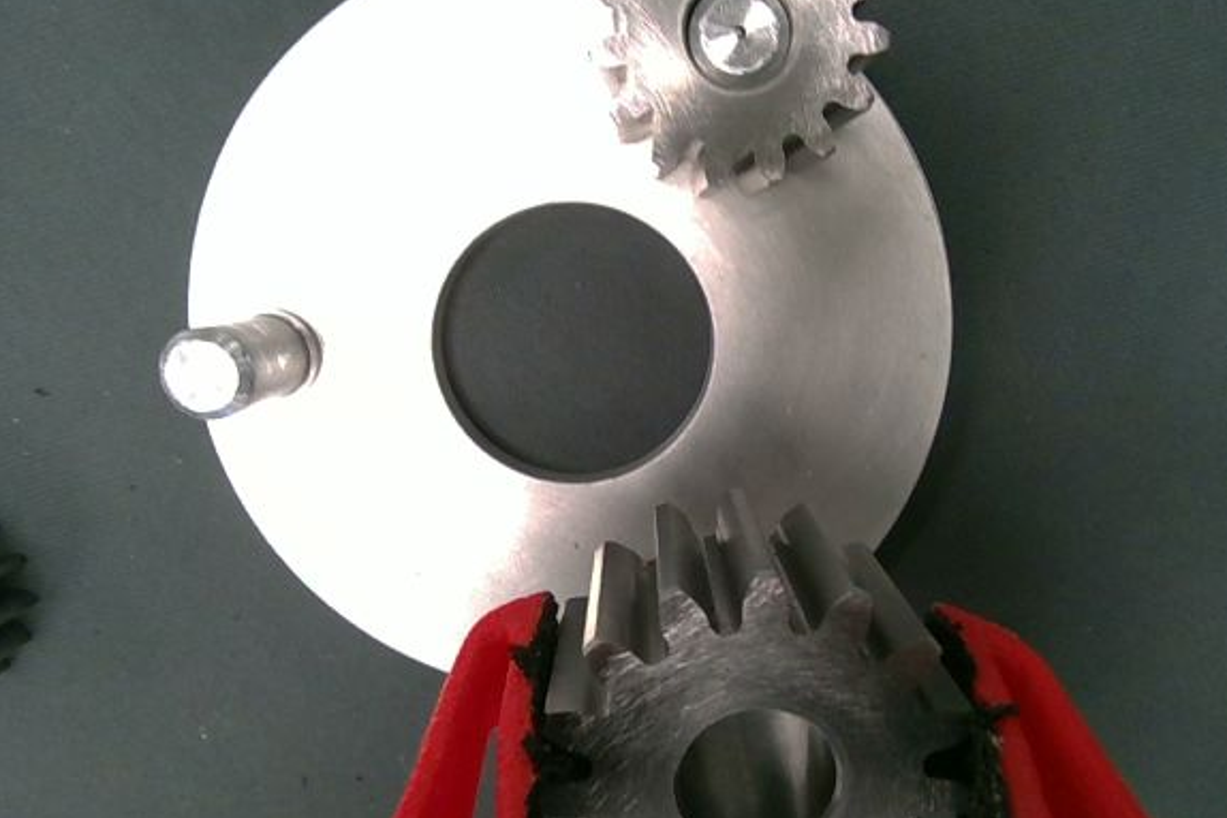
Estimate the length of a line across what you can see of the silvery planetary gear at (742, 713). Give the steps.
Actual size ≈ 3.9 cm
Opposite edges: (548, 713), (965, 713)
Size in pixels = 965 - 548 = 417 px
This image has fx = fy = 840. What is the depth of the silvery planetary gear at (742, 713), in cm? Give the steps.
Distance = focal length · actual size / size in pixels = 840 · 3.9 / 417 = 7.9 cm
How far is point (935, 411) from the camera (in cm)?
15.2
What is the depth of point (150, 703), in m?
0.17
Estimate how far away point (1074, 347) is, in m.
0.16
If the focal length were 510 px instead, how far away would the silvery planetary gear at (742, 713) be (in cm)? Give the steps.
Distance = focal length · actual size / size in pixels = 510 · 3.9 / 417 = 4.8 cm
